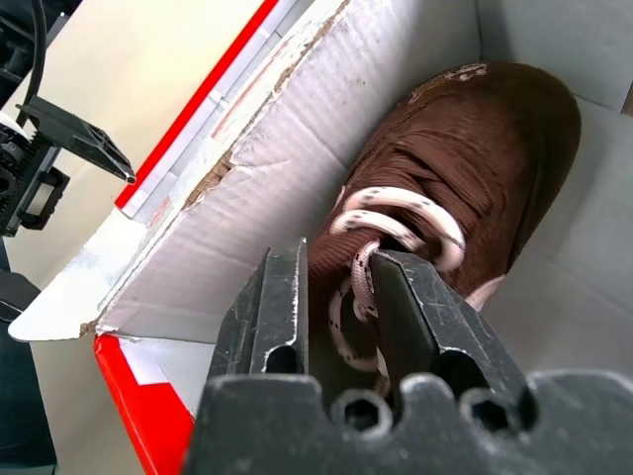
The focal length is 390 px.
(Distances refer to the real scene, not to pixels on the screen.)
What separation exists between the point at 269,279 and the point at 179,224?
0.106m

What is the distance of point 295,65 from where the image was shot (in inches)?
6.09

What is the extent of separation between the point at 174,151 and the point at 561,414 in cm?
33.1

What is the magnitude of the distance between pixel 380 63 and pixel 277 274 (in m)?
0.141

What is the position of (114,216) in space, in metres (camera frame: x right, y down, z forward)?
(-0.165, -0.018, 0.326)

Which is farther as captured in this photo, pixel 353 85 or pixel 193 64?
pixel 193 64

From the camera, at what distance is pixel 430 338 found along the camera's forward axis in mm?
65

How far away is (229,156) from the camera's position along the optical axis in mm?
164

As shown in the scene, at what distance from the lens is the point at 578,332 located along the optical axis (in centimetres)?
16.0

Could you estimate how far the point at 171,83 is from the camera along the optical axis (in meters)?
0.368

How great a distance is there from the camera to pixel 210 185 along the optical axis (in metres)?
0.166

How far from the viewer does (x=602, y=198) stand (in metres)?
0.168

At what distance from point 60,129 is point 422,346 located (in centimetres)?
22.7

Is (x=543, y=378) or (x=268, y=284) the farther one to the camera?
(x=268, y=284)

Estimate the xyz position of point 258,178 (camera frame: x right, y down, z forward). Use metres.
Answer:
(-0.024, -0.027, 0.180)

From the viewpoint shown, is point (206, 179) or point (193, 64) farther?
point (193, 64)

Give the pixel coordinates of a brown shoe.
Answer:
(465, 157)

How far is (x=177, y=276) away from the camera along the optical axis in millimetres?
185
